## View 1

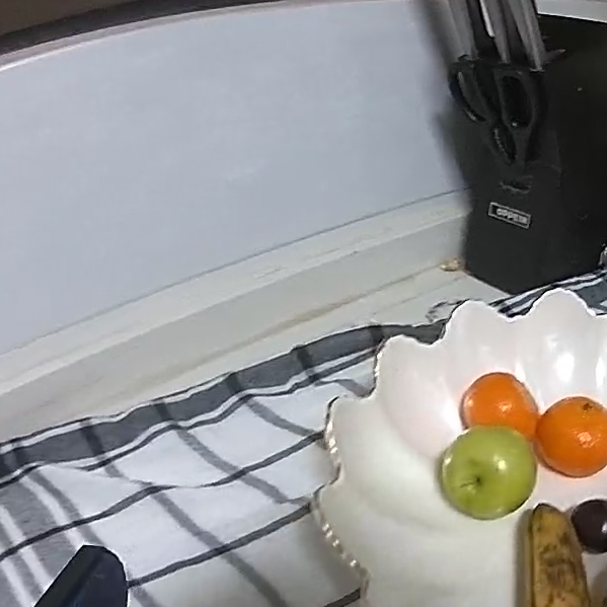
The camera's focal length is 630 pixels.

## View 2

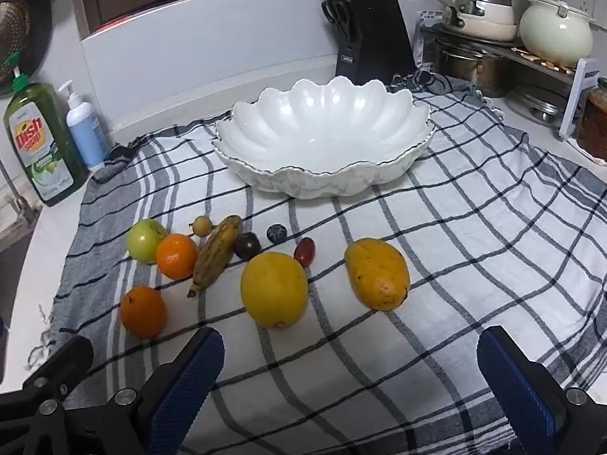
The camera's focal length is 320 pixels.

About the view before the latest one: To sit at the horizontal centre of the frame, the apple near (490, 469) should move left.
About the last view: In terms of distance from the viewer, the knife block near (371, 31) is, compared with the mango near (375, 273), farther.
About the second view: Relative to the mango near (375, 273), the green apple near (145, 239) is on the left in the image.
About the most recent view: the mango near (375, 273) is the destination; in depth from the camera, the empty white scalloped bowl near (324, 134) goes closer
